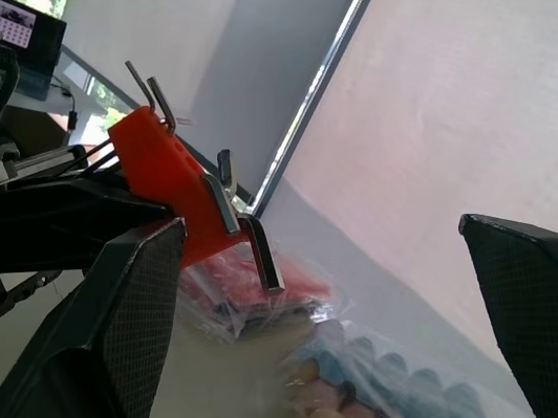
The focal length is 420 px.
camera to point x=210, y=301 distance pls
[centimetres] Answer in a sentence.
Point x=210, y=301 lies at roughly 52.1cm from the camera.
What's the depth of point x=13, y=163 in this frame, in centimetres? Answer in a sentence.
Looking through the camera, point x=13, y=163 is about 15.1cm away.
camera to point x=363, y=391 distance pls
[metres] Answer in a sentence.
The estimated depth of point x=363, y=391 from the camera is 0.442m.
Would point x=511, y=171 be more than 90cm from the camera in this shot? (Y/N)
N.
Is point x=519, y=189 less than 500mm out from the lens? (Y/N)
N.
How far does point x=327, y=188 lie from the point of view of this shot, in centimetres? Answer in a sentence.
The camera sees point x=327, y=188 at a depth of 97.3cm.
